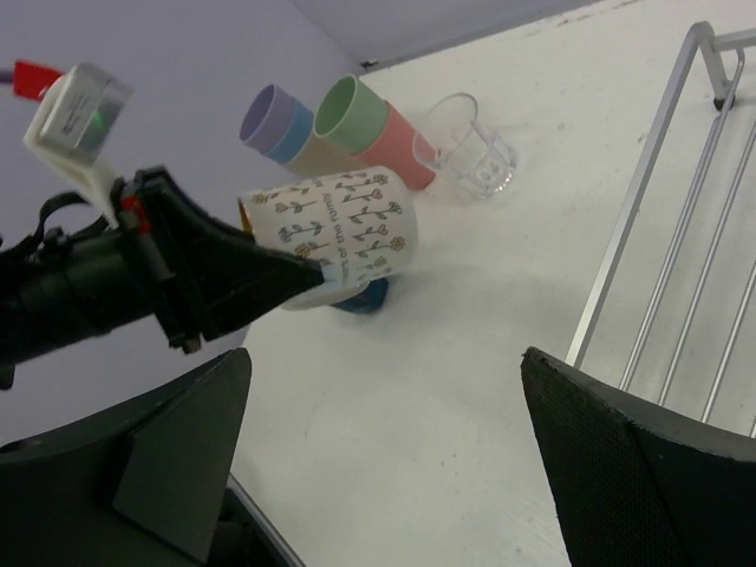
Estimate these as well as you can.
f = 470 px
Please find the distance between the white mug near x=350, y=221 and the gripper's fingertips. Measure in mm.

Approximately 182 millimeters.

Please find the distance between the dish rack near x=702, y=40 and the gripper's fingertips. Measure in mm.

Approximately 332 millimeters.

